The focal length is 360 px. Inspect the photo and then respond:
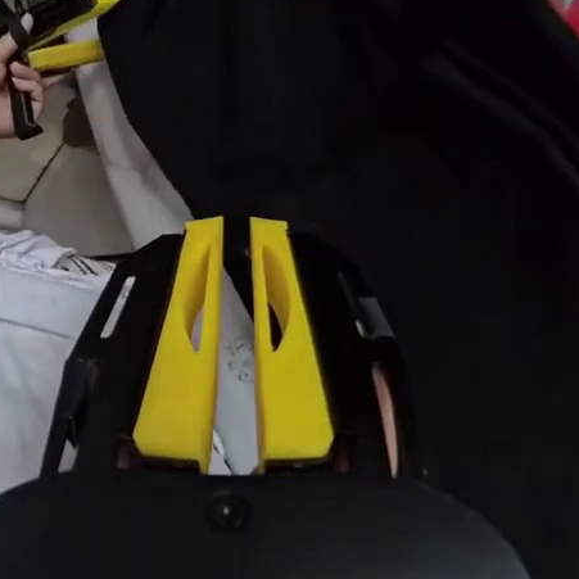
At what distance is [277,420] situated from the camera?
0.07 meters

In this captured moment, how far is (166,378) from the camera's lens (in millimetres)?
72

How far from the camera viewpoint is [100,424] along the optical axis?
0.202ft

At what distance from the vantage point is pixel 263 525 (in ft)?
0.16

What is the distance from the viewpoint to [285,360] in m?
0.08

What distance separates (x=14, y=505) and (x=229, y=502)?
3.5cm

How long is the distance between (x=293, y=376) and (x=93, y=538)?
0.05 m

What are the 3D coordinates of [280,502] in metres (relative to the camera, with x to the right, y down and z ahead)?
(0.000, 0.033, 0.051)

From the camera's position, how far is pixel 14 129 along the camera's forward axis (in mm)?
276

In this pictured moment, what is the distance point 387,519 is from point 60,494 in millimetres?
51

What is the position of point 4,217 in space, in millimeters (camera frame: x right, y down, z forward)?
(-1597, -360, 1573)

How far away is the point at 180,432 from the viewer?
6.4 cm

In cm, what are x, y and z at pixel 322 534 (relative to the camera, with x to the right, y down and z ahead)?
(0.6, 3.6, 4.8)

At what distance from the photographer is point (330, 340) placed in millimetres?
85

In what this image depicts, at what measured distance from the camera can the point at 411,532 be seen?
0.05 m
